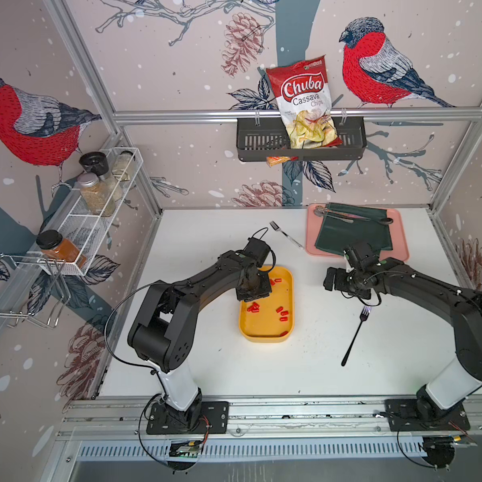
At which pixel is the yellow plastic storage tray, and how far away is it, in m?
(270, 319), 0.917 m
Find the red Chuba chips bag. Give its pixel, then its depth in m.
(302, 89), 0.830 m
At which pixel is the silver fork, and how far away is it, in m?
(300, 246), 1.101 m
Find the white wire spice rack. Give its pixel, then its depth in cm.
(69, 250), 63.8 cm
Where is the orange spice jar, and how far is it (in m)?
(51, 242), 0.595 m
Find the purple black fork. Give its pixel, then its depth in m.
(366, 311), 0.928 m
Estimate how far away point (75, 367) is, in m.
0.799
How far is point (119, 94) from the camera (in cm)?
91.3
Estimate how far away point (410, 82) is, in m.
0.906
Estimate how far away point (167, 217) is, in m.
1.229
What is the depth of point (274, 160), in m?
0.913
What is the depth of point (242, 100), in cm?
94.9
